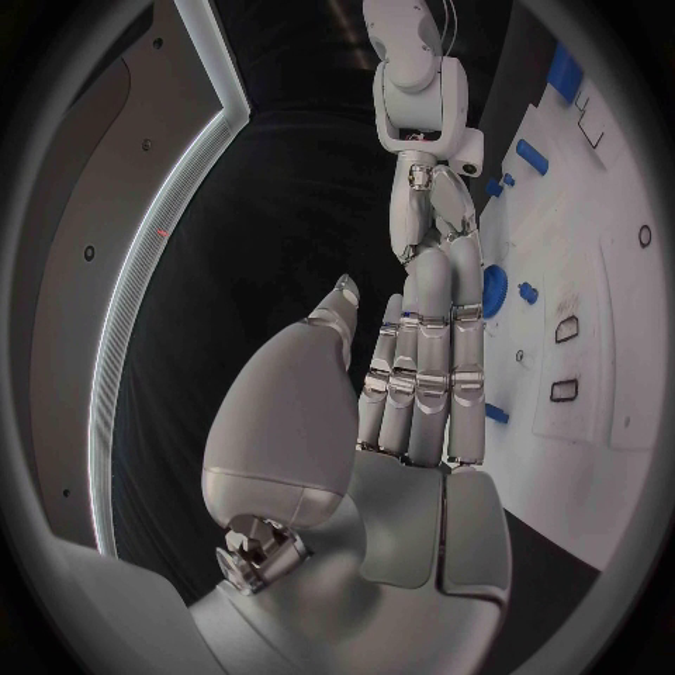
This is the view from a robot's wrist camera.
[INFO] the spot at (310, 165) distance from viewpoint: 31 inches.
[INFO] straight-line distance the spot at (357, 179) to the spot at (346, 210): 6 inches.
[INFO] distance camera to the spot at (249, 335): 26 inches.
